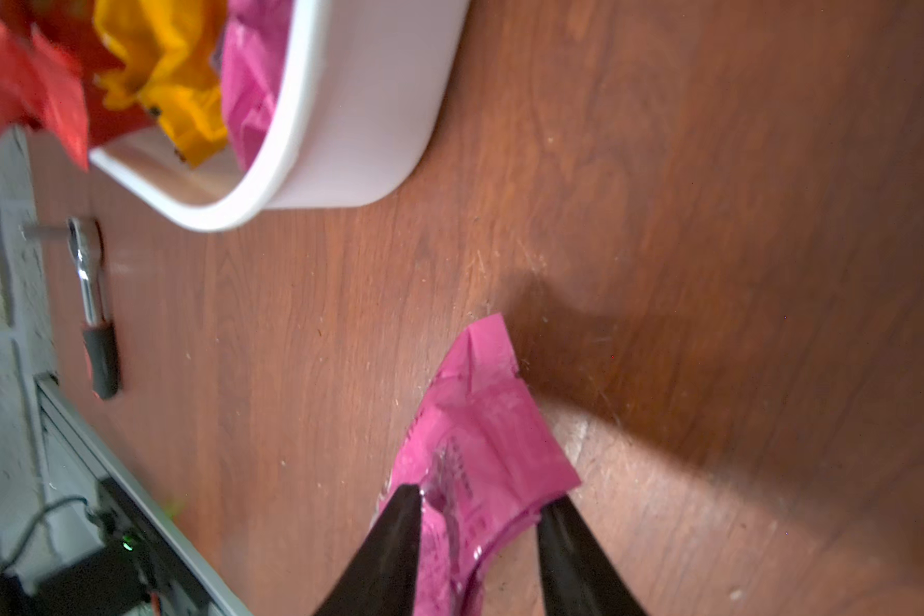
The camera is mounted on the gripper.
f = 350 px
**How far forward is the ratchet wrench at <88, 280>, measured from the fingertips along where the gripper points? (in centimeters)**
approximately 20.4 cm

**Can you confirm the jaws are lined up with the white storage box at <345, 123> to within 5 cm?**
no

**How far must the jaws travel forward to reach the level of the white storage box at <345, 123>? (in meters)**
approximately 0.035 m

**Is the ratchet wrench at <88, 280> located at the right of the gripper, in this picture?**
no

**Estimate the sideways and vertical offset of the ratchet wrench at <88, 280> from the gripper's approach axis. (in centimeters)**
left by 33.1 cm / down by 2.4 cm

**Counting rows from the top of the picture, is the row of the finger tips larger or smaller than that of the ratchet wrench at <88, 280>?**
larger

